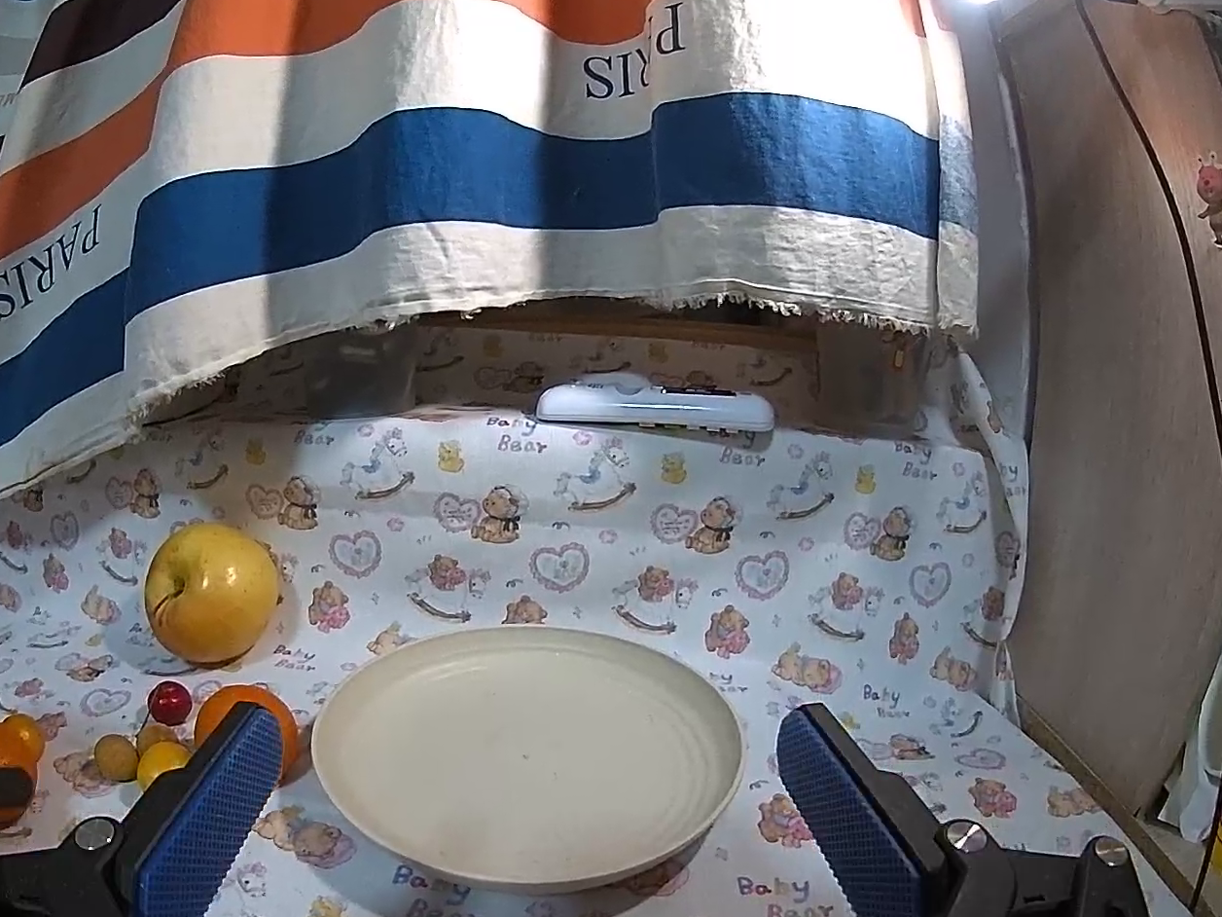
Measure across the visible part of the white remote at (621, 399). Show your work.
Physical size: about 13.8 cm
Edge pixels: (540, 395), (772, 408)
Apparent size = sqrt((772 - 540)^2 + (408 - 395)^2) = 232 px
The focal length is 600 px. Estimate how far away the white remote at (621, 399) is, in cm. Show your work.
Depth = focal length * physical size / apparent size = 600 * 13.8 / 232 = 35.7 cm
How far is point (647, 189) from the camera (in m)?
0.33
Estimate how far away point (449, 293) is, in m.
0.28
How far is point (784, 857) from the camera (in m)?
0.20
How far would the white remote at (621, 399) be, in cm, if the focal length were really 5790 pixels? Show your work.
Depth = focal length * physical size / apparent size = 5790 * 13.8 / 232 = 344.4 cm
